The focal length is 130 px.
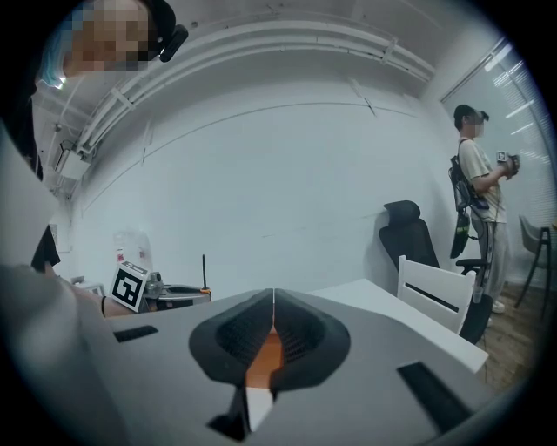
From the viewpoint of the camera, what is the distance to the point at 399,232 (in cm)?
69.0

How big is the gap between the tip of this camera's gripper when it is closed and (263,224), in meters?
0.773

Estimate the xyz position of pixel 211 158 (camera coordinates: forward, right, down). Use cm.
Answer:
(92.3, -52.4, -51.2)

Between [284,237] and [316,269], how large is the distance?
0.310 meters

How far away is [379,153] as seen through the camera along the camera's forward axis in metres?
0.863

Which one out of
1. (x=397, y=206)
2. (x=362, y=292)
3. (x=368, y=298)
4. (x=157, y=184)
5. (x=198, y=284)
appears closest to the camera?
(x=368, y=298)

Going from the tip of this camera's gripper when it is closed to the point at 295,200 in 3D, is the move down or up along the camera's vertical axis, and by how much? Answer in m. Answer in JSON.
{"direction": "up", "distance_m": 0.205}

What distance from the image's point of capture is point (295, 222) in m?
0.863

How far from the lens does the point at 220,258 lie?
87.5cm

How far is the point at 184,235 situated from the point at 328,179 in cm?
115.8

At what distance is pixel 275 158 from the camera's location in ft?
2.942

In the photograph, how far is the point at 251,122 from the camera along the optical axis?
0.928 metres

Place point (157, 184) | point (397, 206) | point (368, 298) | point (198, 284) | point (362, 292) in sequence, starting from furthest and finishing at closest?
point (157, 184) > point (198, 284) > point (397, 206) > point (362, 292) > point (368, 298)

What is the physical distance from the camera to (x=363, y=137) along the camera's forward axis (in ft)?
2.881

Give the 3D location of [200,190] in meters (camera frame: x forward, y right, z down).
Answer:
(0.911, -0.593, -0.253)

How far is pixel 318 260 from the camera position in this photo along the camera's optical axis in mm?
842

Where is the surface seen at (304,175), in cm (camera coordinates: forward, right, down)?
(87.9, 18.5, -33.4)

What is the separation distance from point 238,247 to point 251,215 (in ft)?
0.784

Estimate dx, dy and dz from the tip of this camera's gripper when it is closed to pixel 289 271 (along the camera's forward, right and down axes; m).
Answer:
(0.740, 0.085, 0.269)

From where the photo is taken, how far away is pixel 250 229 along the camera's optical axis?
0.875 m

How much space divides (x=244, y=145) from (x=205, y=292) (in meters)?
1.012

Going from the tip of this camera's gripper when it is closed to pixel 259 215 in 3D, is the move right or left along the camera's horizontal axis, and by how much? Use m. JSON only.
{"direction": "left", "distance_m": 0.114}

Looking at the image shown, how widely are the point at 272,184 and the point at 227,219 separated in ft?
1.319

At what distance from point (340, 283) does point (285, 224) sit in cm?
57.1

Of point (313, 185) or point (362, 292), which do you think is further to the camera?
point (313, 185)

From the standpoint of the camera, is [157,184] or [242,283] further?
[157,184]

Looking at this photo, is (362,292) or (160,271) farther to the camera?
(160,271)
